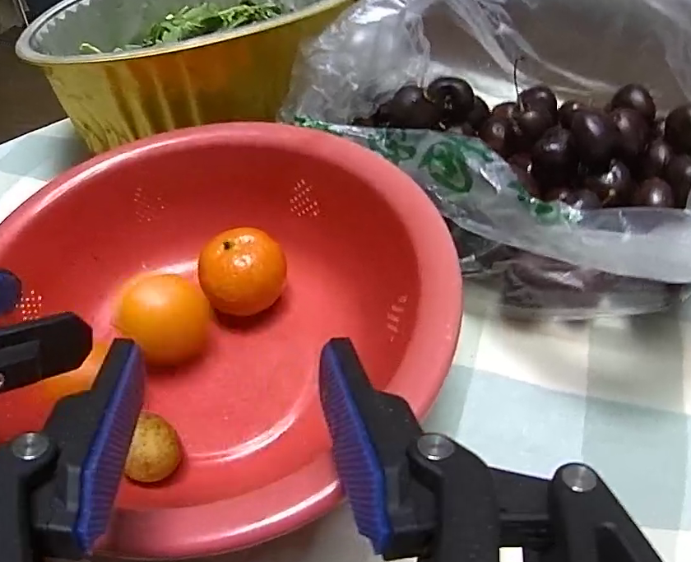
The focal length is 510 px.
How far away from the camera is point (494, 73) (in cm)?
31.1

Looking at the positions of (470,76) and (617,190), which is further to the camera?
(470,76)

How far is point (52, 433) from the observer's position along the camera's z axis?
7.7 centimetres

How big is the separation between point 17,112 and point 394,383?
74.59 inches

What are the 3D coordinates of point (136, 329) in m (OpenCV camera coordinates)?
(-0.083, 0.021, 0.192)

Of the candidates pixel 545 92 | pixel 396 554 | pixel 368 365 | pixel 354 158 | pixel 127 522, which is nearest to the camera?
pixel 396 554

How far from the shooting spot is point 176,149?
23.0 centimetres

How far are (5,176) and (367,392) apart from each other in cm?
35.2

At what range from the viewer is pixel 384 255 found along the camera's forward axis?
0.201 m

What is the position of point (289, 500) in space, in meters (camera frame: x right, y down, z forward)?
(-0.011, 0.055, 0.117)

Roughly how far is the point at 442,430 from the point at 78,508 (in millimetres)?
148

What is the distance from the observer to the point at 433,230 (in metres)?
0.180

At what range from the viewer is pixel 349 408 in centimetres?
9.9

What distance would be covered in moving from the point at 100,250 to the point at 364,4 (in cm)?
18.4

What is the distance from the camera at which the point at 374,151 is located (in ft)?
0.763

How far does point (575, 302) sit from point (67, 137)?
377 mm

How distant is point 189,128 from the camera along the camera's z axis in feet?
0.770

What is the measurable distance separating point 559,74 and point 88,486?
12.42 inches

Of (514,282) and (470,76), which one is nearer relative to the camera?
(514,282)

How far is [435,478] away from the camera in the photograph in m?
0.080

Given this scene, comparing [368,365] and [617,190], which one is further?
[617,190]

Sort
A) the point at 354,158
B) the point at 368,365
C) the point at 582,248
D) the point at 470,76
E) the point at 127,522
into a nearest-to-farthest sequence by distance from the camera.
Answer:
the point at 127,522, the point at 582,248, the point at 368,365, the point at 354,158, the point at 470,76

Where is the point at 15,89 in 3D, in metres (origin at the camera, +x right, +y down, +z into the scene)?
(-1.321, -0.773, 1.620)
